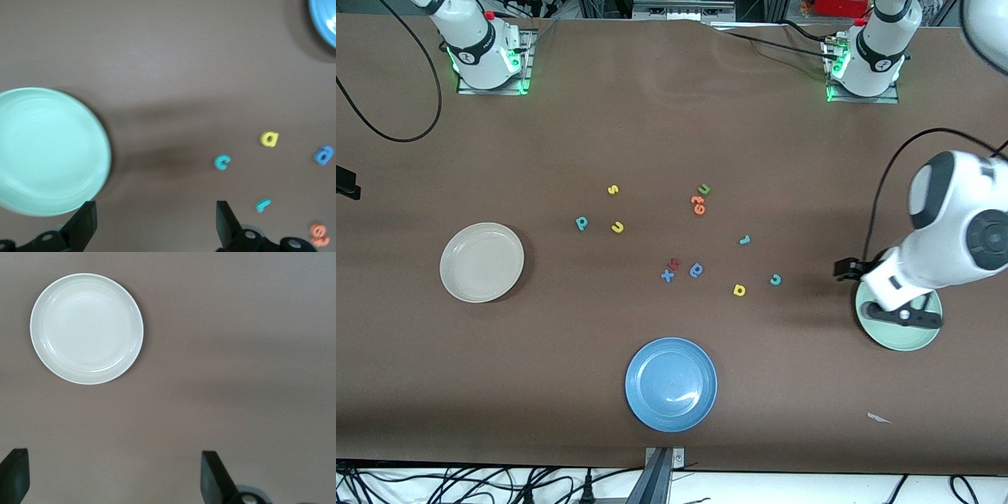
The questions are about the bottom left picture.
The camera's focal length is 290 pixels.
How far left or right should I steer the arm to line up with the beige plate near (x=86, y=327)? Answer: 7.7 cm left
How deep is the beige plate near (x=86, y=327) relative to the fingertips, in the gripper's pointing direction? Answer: 38.2 cm
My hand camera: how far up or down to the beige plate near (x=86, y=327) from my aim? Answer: 5.8 cm up
